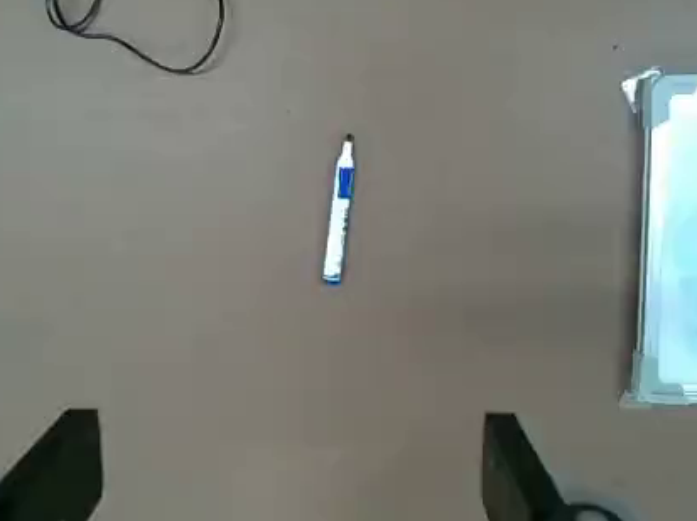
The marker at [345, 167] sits 448 mm from the gripper's fingertips.
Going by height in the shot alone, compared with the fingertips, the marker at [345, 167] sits higher.
